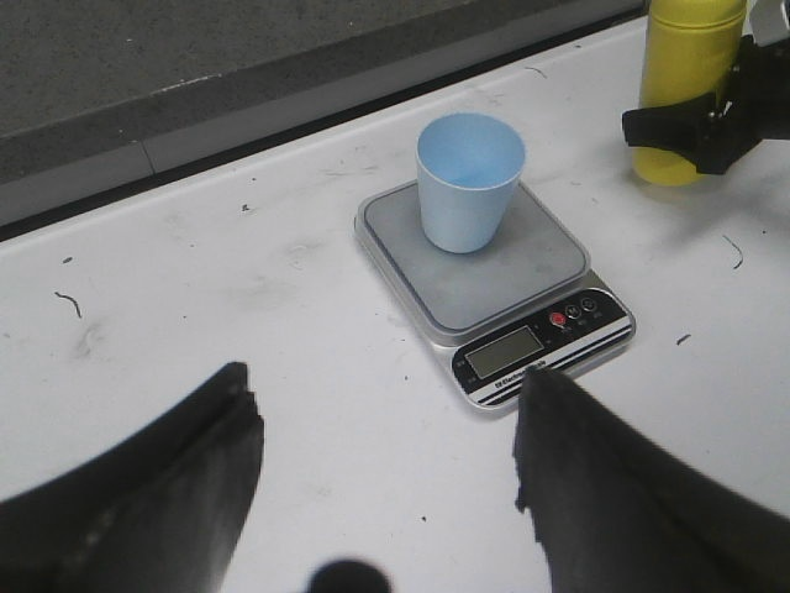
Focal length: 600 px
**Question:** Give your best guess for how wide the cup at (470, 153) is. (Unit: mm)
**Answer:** approx. 66 mm

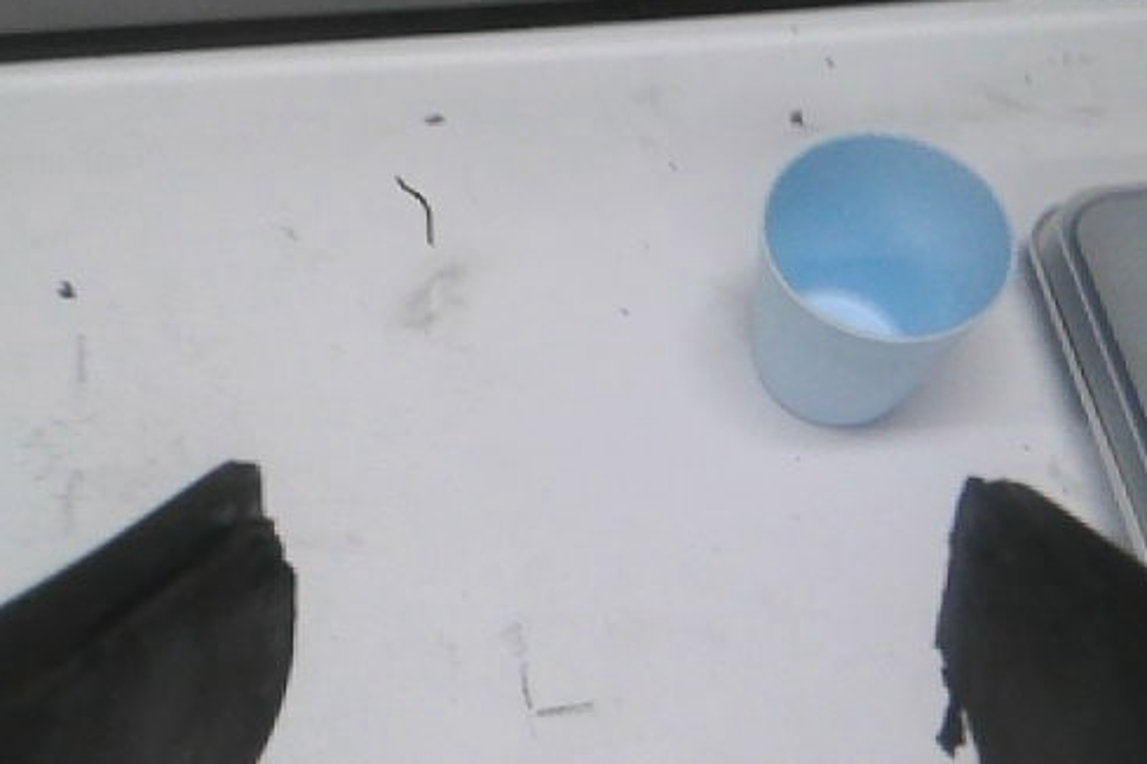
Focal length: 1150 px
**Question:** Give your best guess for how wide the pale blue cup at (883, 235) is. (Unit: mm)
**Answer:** approx. 94 mm

